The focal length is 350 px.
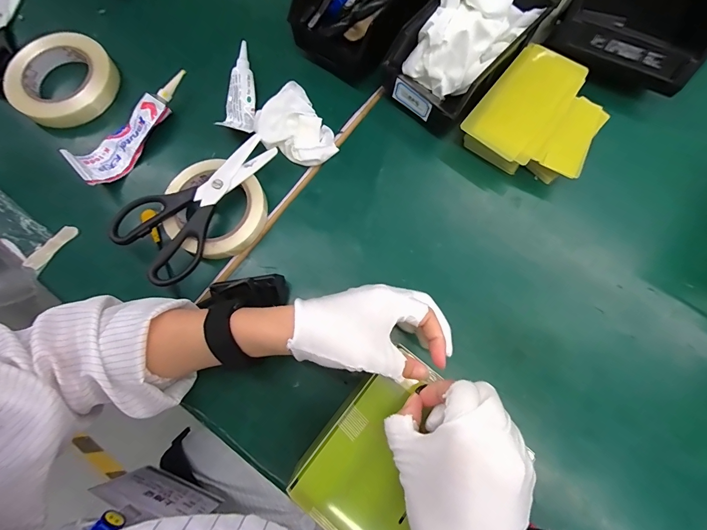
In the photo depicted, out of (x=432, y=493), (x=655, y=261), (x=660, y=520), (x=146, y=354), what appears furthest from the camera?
(x=655, y=261)

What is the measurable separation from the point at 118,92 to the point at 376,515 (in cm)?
55.0

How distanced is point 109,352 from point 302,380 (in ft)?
0.559

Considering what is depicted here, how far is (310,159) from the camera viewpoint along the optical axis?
39.7cm

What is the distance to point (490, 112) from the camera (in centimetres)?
38.8

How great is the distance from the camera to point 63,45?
17.52 inches

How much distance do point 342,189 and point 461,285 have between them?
0.173 meters

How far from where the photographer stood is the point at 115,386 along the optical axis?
0.939 ft

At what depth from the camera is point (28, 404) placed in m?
0.258

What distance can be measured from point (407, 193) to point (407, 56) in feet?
0.510

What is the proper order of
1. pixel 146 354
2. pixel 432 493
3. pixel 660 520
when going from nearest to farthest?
pixel 432 493 < pixel 146 354 < pixel 660 520

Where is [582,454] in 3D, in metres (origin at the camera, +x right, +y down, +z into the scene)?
(0.227, 0.188, 0.342)

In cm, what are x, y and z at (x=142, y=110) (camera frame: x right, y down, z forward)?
(-24.9, -18.3, 40.9)

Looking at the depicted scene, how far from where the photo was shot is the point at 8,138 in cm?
44.6

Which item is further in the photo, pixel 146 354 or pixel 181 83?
pixel 181 83

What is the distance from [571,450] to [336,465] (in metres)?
0.242

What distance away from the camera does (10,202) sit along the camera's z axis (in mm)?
407

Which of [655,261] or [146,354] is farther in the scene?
[655,261]

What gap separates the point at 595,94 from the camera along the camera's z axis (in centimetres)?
44.0

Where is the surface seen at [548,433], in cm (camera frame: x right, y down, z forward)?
(19.4, 16.9, 34.5)

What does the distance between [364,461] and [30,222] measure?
1.474ft

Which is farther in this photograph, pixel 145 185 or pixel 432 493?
pixel 145 185

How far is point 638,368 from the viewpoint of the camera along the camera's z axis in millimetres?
364
